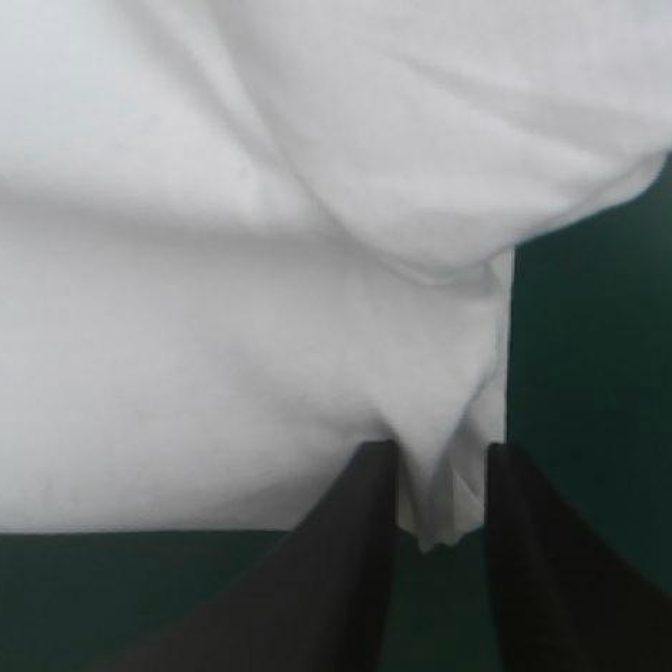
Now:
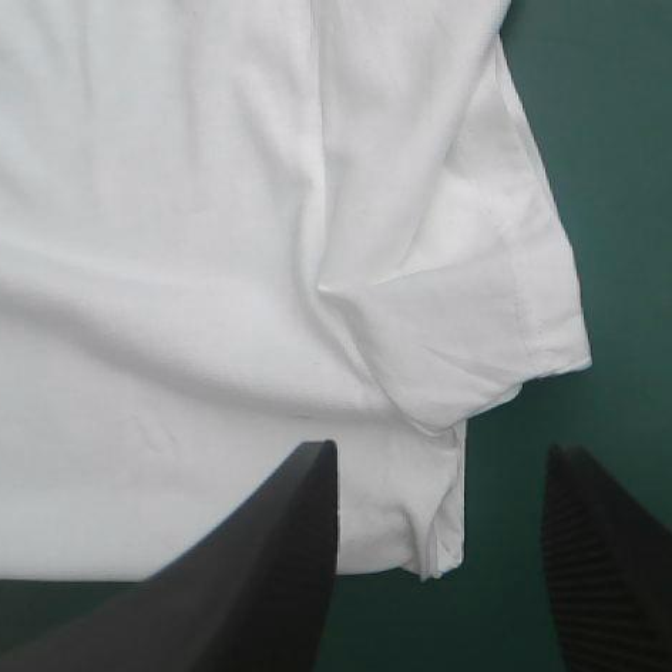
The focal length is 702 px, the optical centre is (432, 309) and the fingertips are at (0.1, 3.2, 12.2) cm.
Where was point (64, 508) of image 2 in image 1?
out of view
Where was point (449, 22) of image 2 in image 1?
out of view
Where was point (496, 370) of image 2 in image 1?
[601, 118]
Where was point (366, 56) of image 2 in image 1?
out of view
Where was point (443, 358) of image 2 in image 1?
[452, 88]
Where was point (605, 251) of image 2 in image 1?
out of view
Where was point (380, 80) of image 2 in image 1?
out of view
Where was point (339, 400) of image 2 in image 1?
[204, 205]
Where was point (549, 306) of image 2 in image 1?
out of view
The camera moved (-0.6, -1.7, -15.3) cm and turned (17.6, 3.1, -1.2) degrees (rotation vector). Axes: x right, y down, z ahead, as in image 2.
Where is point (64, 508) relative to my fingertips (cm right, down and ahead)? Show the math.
Same point in image 1: out of view, so can't triangulate
Estimated depth ≈ 28.5 cm
Right of the camera ≈ -14.7 cm
Down from the camera ≈ 8.0 cm
Offset = (right, down, depth) - fingertips = (-14.7, 8.0, 28.5) - (0.1, 3.2, 12.2) = (-14.8, 4.8, 16.3) cm
Between the fingers? no
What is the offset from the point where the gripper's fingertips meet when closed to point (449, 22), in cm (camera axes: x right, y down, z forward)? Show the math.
Same point in image 1: out of view, so can't triangulate
Estimated depth ≈ 25.7 cm
Right of the camera = (x - centre x) * depth / focal length = (449 - 432) * 25.7 / 702 = 0.6 cm
Down from the camera = (y - centre y) * depth / focal length = (22 - 309) * 25.7 / 702 = -10.5 cm
Offset = (right, down, depth) - fingertips = (0.6, -10.5, 25.7) - (0.1, 3.2, 12.2) = (0.5, -13.7, 13.5) cm
Between the fingers? no
